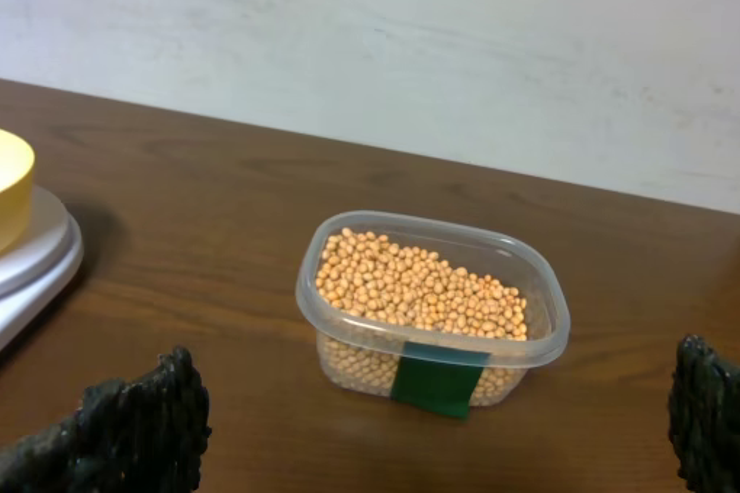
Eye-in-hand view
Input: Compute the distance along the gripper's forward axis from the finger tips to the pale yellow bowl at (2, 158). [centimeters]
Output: Something like 19.7cm.
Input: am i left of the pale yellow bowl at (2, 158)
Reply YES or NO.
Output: NO
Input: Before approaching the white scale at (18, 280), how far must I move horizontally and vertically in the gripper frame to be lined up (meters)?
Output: Move 0.233m left and 0.065m down.
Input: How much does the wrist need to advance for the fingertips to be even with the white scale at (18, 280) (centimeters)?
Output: 15.5cm forward.
